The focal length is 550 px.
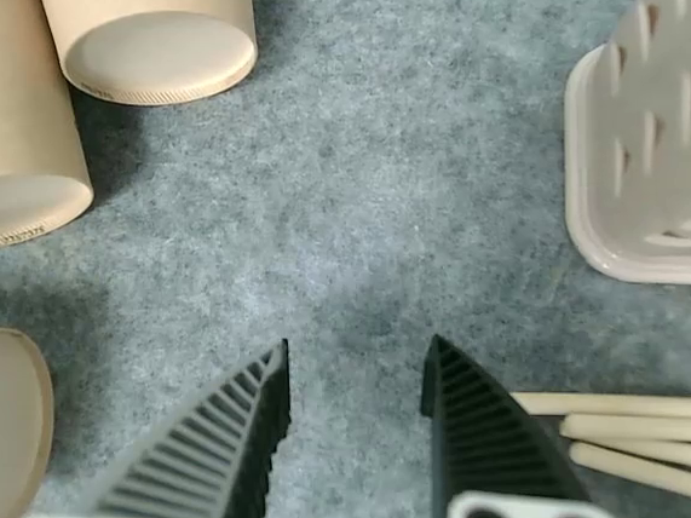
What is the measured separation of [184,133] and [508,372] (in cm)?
11.7

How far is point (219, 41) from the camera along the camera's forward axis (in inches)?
6.07

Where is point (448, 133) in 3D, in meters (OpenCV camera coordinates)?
(0.029, -0.036, 0.158)

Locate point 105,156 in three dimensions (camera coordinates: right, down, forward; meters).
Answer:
(-0.073, -0.031, 0.168)

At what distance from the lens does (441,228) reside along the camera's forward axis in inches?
6.21

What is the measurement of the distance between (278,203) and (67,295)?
0.231 feet

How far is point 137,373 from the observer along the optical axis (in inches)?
6.34

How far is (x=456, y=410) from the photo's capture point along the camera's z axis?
0.338 feet

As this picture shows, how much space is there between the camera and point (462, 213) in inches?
6.11

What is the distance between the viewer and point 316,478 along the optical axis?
0.153 metres

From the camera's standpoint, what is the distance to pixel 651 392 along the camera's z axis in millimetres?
152

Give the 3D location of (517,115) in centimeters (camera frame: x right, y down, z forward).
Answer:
(4.8, -4.0, 15.7)

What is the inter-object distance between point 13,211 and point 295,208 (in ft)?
0.272

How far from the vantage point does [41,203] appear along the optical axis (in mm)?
161

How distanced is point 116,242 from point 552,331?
12.9 cm

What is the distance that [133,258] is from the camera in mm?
163

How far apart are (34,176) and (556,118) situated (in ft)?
0.465

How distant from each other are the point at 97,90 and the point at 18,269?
0.059m
